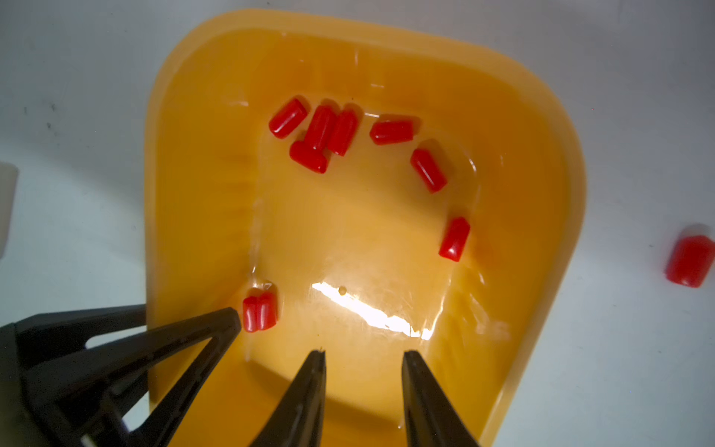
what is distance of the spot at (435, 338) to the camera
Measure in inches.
6.5 inches
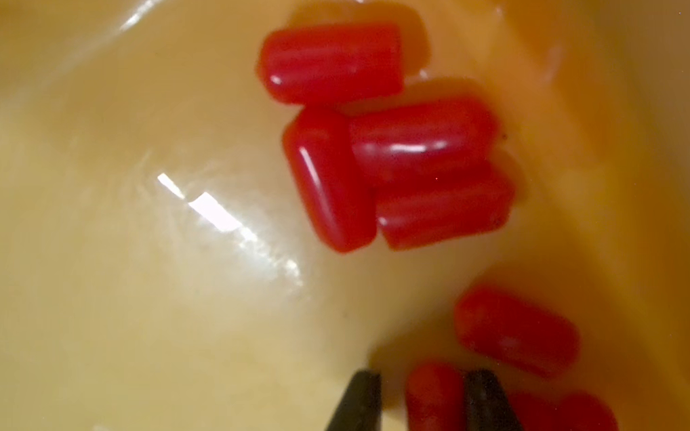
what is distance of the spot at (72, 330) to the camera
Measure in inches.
4.2 inches
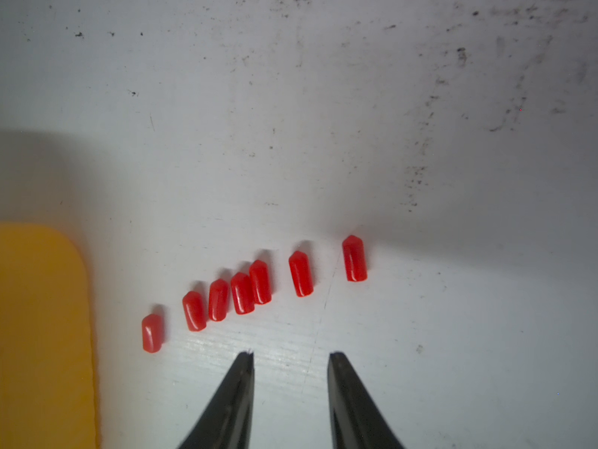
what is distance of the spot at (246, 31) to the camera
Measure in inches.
5.8 inches
